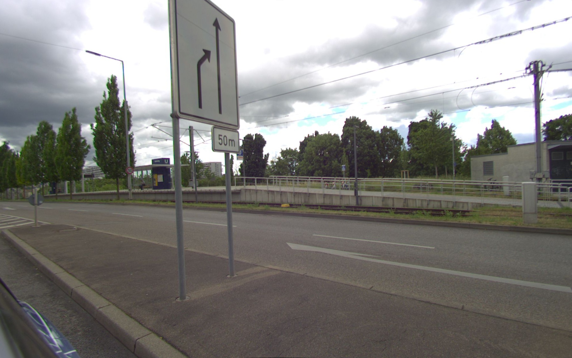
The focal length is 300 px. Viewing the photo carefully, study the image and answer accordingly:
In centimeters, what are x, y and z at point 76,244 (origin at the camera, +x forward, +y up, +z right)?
(672, -147, -464)

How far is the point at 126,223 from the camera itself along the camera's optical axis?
11423 mm

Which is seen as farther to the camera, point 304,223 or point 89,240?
point 304,223

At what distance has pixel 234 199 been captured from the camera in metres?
24.7

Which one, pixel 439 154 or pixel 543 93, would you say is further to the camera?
pixel 439 154

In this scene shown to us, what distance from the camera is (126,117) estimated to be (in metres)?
24.0

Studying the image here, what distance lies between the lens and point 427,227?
9.11 m

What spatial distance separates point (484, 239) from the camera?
23.3 feet

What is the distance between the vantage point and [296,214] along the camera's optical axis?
1248 centimetres

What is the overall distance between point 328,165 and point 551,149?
24793 millimetres

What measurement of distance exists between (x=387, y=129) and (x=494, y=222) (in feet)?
137

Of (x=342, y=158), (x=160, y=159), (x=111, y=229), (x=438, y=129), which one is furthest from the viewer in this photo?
(x=342, y=158)

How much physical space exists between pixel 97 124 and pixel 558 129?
2183 inches

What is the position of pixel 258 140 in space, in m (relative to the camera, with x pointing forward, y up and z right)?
(57.31, 7.11, -4.43)

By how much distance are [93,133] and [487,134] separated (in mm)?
47609

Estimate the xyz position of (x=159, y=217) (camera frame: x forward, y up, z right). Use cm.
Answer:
(1327, -173, -545)

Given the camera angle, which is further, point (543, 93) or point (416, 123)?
point (416, 123)

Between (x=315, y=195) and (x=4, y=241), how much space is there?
15328mm

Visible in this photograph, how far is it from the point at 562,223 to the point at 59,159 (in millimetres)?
39765

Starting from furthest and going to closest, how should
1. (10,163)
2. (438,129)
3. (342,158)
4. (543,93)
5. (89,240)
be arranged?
(10,163), (342,158), (438,129), (543,93), (89,240)

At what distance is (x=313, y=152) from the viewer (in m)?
42.7

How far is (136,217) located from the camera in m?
13.6

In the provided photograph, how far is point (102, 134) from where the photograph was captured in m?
25.4
